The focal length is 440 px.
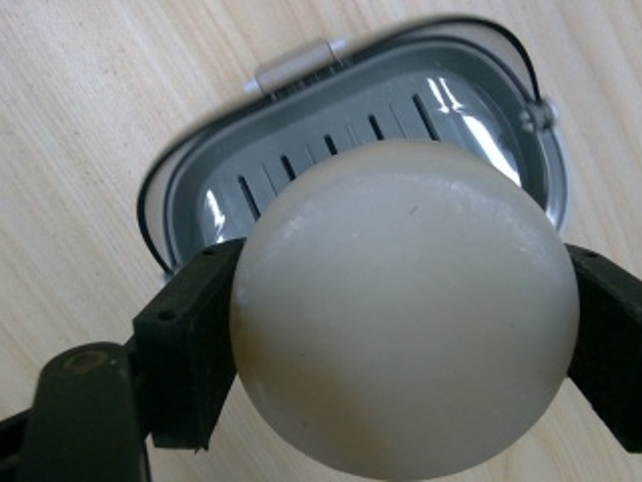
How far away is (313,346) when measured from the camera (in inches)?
3.11

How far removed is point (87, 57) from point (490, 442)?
0.182 m

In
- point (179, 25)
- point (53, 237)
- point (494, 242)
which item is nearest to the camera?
point (494, 242)

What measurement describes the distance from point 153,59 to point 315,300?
13.5cm

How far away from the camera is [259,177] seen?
0.576 feet

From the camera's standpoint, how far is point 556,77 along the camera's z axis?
0.553ft

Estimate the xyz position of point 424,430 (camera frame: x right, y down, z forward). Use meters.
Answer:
(0.020, 0.036, 0.081)

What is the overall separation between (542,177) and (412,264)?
13.3 cm

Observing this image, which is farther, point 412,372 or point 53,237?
point 53,237

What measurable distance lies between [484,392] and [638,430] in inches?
1.00

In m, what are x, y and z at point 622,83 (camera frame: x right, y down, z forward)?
(0.124, -0.065, 0.169)

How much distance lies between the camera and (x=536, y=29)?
16.4cm

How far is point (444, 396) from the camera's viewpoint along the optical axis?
0.258ft

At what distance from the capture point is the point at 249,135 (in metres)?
0.172

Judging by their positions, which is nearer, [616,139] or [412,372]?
[412,372]

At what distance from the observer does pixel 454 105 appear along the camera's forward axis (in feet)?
0.554

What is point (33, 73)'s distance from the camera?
0.169 metres
